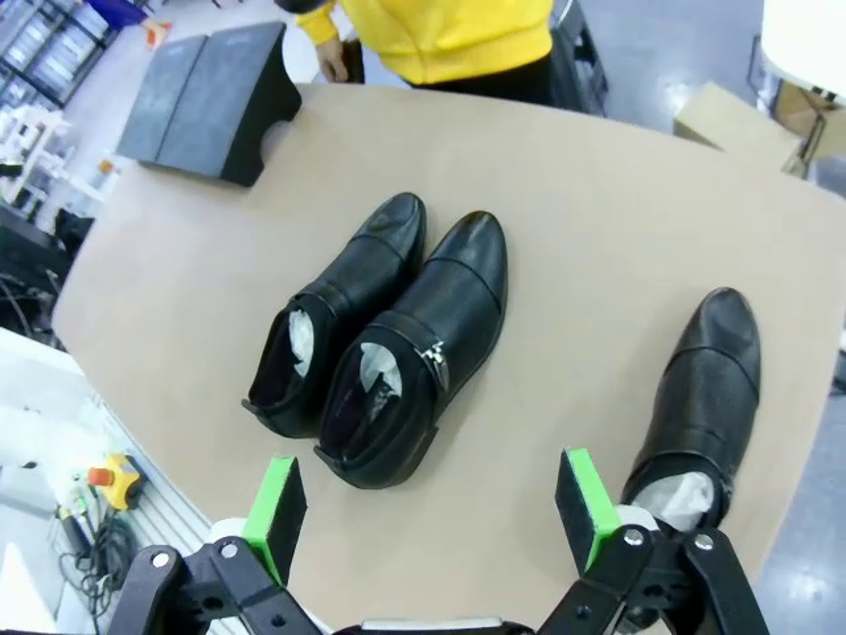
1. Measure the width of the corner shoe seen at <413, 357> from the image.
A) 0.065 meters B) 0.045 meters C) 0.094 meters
C)
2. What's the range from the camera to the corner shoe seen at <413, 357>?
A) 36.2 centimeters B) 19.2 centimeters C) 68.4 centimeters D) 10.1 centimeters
A)
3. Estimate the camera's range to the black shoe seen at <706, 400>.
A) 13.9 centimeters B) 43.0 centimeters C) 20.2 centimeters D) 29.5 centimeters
D)
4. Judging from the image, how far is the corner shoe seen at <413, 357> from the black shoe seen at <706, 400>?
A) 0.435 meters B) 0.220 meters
B)
